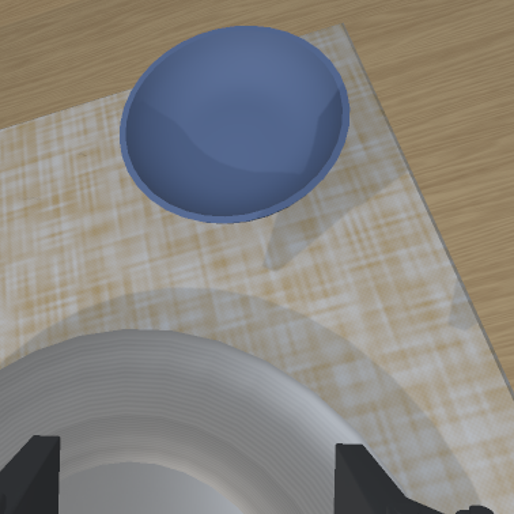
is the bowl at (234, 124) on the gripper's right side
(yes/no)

Yes.

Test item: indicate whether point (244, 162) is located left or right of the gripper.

right

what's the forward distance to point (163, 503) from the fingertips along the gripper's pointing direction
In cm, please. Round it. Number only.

5

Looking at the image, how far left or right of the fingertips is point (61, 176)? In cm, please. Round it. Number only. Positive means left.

+7

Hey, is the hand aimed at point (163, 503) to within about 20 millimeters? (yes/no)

No.

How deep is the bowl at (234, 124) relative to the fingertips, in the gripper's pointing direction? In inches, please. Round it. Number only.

4

